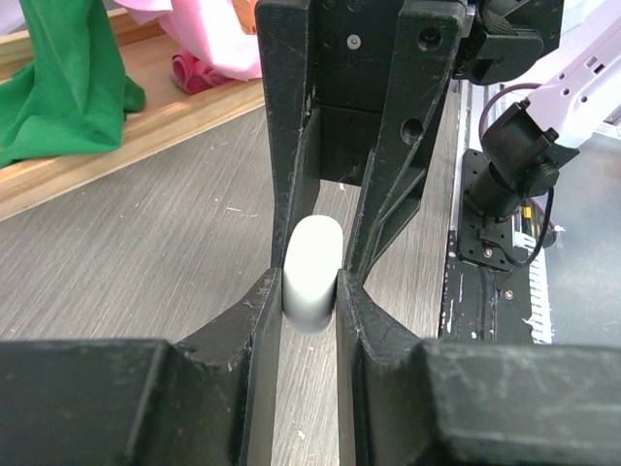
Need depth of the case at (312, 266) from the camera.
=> About 0.135 m.
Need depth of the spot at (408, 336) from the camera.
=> About 0.085 m.
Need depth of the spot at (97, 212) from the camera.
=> About 0.430 m.
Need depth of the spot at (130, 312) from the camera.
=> About 0.375 m.
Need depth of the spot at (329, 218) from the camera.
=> About 0.154 m.
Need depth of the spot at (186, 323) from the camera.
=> About 0.378 m.
